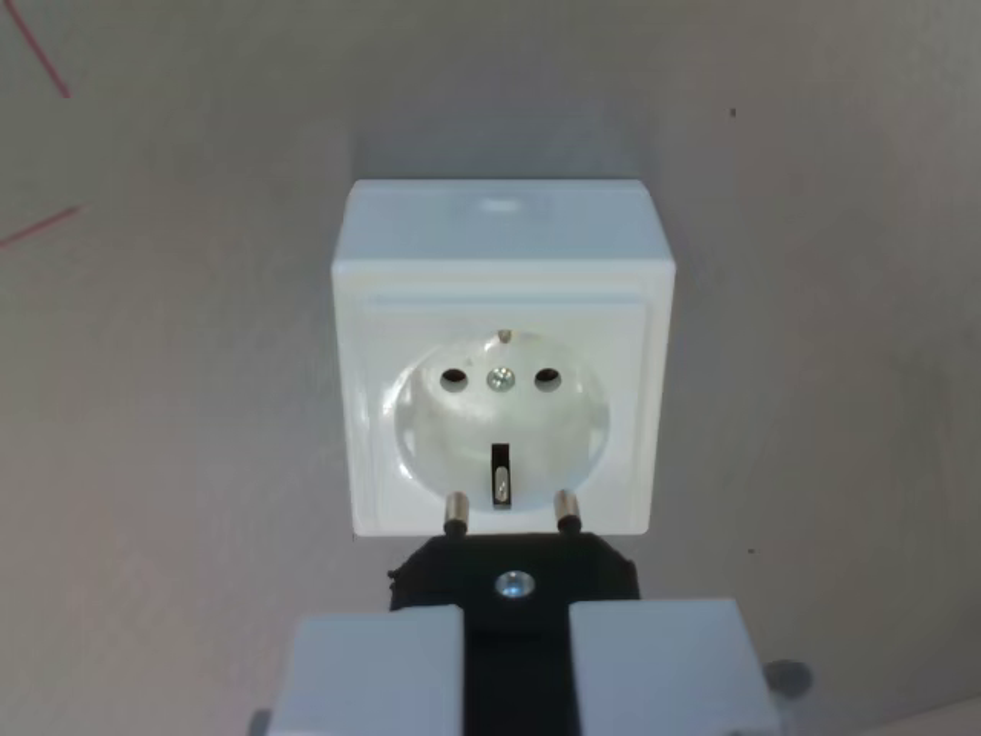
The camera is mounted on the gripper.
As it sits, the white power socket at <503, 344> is 5.2 cm tall.
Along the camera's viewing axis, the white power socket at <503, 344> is 18.0 cm out.
